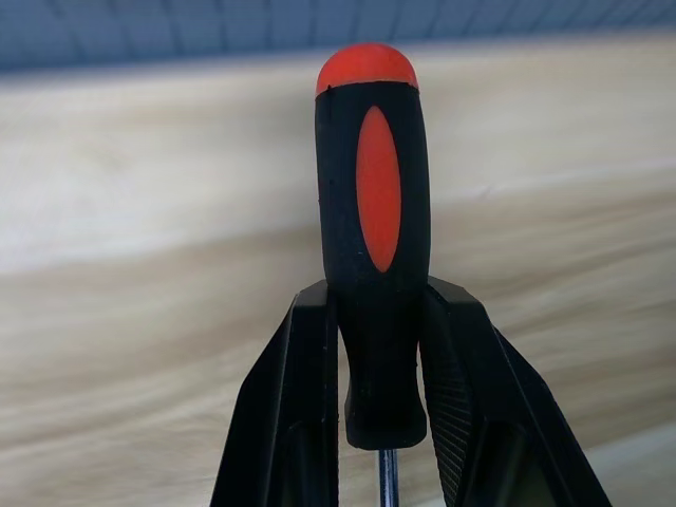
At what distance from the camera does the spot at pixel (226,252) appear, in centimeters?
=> Approximately 20.3 centimeters.
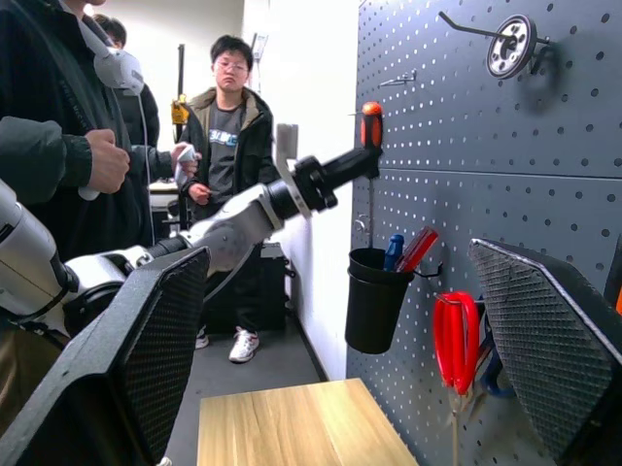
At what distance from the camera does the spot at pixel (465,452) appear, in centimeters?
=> Approximately 43.0 centimeters.
